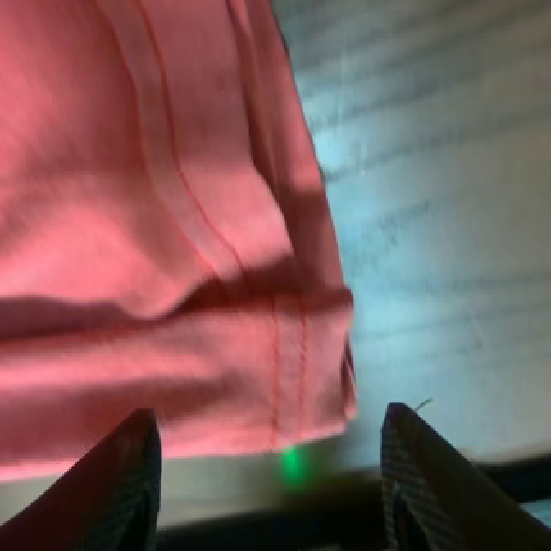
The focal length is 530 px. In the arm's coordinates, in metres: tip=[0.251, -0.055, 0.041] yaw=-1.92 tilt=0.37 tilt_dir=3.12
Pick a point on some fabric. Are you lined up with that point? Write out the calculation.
Fabric: pixel (45, 250)
Where the gripper would land: (249, 307)
Gap right in the image ≈ -0.041 m
Gap up in the image ≈ 0.016 m
Image right, in the arm's axes = (cos(yaw), sin(yaw)) = (cos(-1.92), sin(-1.92)) = (-0.342, -0.940)
Image up, in the arm's axes = (-sin(yaw), cos(yaw)) = (0.940, -0.342)
Move = gap right × image right + gap up × image up = -0.041 × (-0.342, -0.940) + 0.016 × (0.940, -0.342) = (0.029, 0.033) m
New position = tip + move = (0.251, -0.055) + (0.029, 0.033) = (0.280, -0.022) m
Length of the move = √(0.029² + 0.033²) = 0.044 m
Lined up (within 0.02 m)? 0.044 ≥ 0.02, so no
